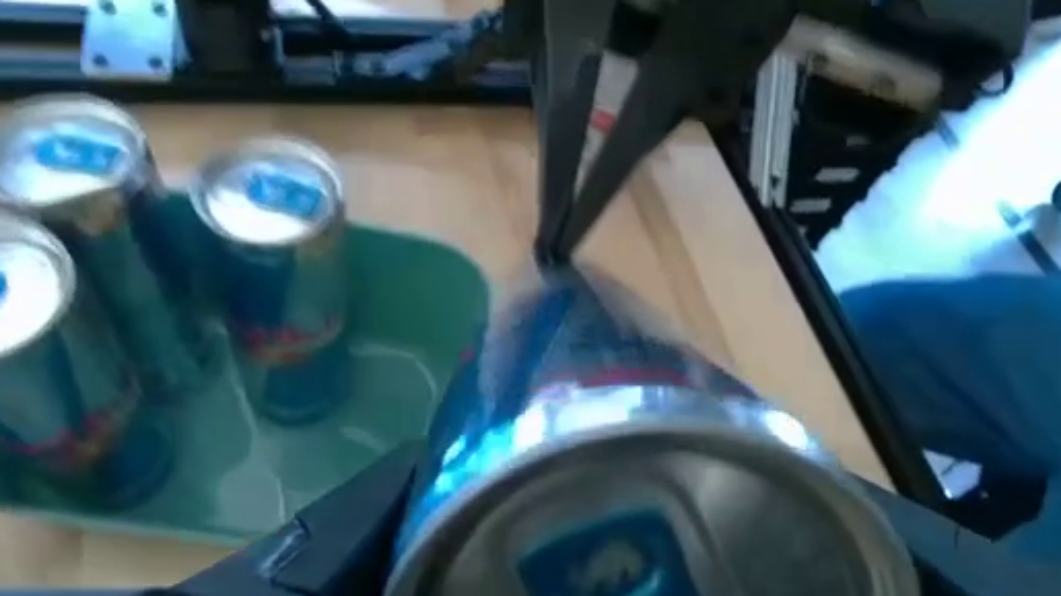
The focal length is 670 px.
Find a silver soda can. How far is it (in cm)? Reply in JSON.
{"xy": [62, 157], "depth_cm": 22.9}
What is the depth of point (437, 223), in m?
0.427
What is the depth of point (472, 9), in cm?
55.1
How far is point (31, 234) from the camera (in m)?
0.210
